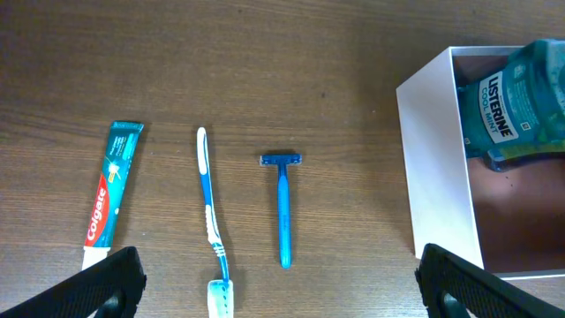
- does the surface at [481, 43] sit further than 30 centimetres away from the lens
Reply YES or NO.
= YES
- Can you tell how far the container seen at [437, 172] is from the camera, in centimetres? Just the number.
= 25.4
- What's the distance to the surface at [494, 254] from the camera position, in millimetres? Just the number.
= 311
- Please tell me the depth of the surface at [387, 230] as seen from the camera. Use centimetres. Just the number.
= 30.6
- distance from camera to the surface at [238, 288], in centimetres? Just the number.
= 28.3
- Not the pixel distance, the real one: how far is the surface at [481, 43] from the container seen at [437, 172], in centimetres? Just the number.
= 21.5
